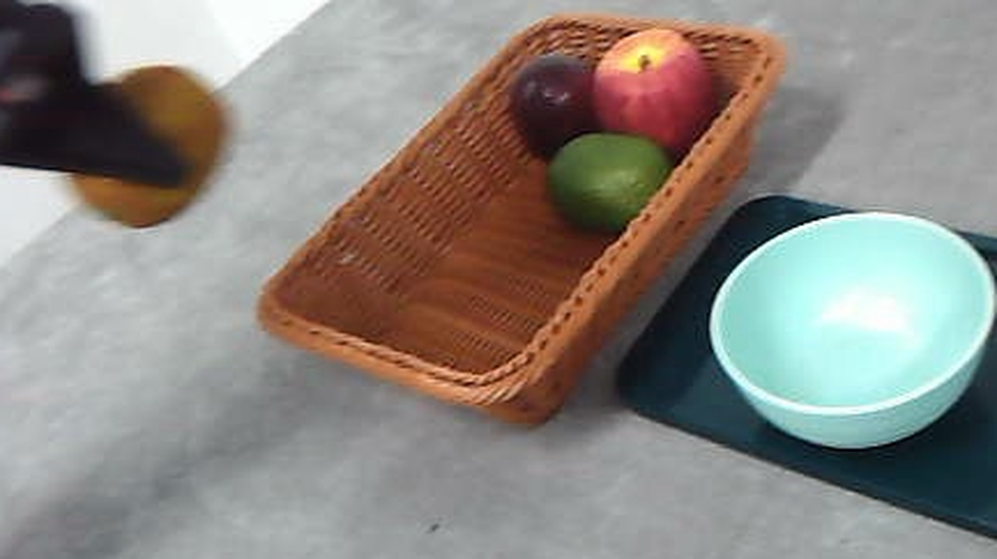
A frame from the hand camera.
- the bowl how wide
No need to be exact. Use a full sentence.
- The real-world width of the bowl is close to 12 centimeters.
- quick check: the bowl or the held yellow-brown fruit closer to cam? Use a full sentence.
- Of the bowl and the held yellow-brown fruit, nearest the camera position is the held yellow-brown fruit.
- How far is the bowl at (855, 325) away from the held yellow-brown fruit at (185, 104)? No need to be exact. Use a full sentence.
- A string stretched from the bowl to the held yellow-brown fruit would measure 31 centimeters.
